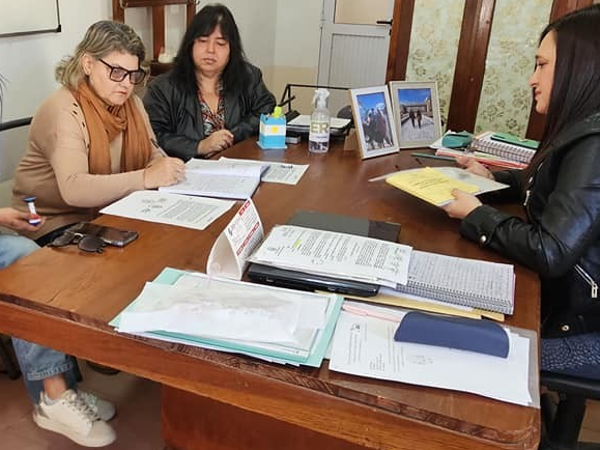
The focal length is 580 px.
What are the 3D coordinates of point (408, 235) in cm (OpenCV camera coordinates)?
(24, 2, 130)

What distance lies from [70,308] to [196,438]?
707mm

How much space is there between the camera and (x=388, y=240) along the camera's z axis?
1.23 meters

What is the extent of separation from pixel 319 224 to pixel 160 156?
0.84 metres

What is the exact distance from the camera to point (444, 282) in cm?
105

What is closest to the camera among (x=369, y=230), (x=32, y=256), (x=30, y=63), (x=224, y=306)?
(x=224, y=306)

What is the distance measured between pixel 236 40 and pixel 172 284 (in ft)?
5.04

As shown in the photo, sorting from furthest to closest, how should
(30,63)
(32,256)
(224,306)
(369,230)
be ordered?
(30,63), (369,230), (32,256), (224,306)

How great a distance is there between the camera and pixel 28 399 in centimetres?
171

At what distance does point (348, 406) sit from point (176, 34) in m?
2.67

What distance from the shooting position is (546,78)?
52.8 inches

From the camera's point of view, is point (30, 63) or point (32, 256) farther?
point (30, 63)

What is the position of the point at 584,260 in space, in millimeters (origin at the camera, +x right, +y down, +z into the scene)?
(574, 72, 1233)

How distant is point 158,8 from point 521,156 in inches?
70.4

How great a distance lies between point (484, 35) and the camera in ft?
9.73

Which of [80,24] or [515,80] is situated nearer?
[80,24]

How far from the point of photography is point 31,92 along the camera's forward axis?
7.19 feet

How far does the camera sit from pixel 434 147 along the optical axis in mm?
2130

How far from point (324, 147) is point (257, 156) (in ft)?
0.83

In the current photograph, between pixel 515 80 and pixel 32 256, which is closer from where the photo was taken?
pixel 32 256

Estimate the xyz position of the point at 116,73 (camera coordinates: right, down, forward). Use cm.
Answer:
(-53, -44, 163)

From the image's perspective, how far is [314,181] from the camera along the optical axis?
5.48ft

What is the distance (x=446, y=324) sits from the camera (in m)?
0.86
